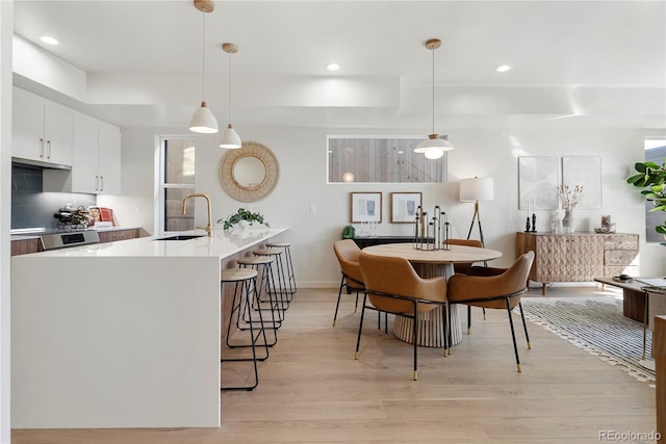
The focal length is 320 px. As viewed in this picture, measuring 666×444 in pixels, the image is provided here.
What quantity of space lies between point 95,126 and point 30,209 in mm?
1235

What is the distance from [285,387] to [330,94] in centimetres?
291

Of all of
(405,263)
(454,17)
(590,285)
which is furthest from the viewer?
(590,285)

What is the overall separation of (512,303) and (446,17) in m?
2.22

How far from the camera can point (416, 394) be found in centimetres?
189

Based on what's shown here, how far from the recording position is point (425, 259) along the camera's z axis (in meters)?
2.29

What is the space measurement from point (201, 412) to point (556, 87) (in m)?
4.83

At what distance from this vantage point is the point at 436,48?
292cm

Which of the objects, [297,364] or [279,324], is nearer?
[297,364]

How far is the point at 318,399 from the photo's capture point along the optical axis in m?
1.84

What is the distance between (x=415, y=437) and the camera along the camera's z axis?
154 cm

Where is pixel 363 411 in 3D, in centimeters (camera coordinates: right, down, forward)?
(17, 103, 174)

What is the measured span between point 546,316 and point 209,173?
179 inches

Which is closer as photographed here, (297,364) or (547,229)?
(297,364)

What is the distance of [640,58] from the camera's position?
3.16m

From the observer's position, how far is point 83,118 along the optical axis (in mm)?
3846

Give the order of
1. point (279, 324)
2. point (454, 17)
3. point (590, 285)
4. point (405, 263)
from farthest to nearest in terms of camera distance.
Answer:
point (590, 285), point (279, 324), point (454, 17), point (405, 263)

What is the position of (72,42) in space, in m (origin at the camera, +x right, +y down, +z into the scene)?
(-2.31, -1.60, 2.83)

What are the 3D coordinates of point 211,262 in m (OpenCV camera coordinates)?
(-0.62, 0.21, 1.62)

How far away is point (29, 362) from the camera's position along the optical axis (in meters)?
1.60

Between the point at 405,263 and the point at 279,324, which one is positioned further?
the point at 279,324

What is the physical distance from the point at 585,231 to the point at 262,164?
4.86 m

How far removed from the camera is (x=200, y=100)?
3531 millimetres
